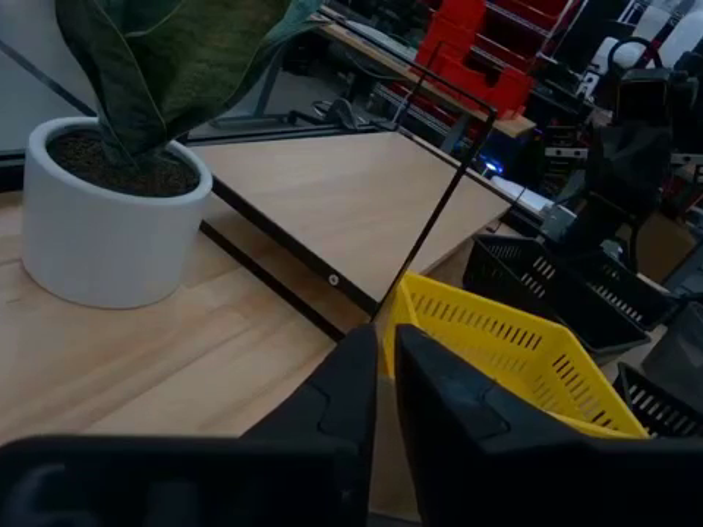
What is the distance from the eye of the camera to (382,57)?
2278mm

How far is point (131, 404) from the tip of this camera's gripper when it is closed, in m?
0.17

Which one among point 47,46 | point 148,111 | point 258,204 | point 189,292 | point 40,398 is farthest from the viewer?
point 47,46

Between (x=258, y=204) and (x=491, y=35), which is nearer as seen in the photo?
(x=258, y=204)

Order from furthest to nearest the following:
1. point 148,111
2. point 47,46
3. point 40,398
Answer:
point 47,46, point 148,111, point 40,398

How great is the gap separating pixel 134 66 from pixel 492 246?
407mm

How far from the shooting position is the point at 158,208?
0.24 metres

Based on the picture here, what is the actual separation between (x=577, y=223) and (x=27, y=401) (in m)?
0.67

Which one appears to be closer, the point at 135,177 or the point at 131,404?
the point at 131,404

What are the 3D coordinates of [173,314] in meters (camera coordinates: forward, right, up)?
(0.281, -0.106, -0.030)

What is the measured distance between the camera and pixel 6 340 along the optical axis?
0.22 m

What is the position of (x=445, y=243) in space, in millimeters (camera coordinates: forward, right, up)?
(443, 88, 18)

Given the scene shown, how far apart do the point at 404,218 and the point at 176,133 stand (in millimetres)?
247

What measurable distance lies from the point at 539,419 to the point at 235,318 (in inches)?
10.12

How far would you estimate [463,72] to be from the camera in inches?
88.80

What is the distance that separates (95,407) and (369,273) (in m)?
0.19

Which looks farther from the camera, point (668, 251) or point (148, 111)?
point (668, 251)

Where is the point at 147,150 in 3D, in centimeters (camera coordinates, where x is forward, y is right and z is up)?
(25.4, -11.0, 6.1)

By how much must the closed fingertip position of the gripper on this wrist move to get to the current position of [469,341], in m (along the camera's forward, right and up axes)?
(0.246, 0.079, -0.039)

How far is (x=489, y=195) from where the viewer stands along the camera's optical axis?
0.65 m

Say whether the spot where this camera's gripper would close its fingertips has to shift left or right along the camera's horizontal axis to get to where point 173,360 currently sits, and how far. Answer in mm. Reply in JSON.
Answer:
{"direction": "left", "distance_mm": 105}

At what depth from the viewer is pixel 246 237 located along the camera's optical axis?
0.38 meters

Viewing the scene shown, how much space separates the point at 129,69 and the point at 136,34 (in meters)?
0.02

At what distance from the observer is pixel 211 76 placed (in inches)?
9.29

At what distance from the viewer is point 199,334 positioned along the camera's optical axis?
27.7 cm

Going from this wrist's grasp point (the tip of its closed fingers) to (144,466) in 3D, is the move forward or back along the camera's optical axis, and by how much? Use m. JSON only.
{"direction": "back", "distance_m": 0.076}

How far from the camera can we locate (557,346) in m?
0.36
